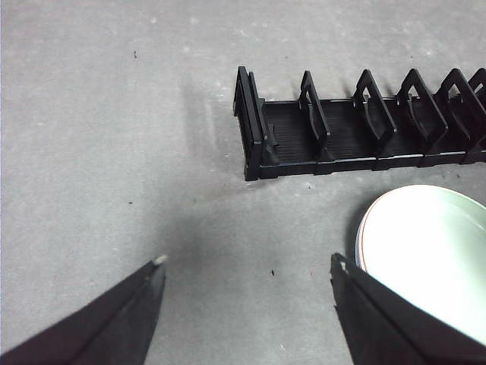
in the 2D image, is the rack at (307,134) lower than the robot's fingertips No.
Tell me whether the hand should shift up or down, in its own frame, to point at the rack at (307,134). Down.
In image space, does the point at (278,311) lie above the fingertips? No.
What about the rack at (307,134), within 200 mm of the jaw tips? No.
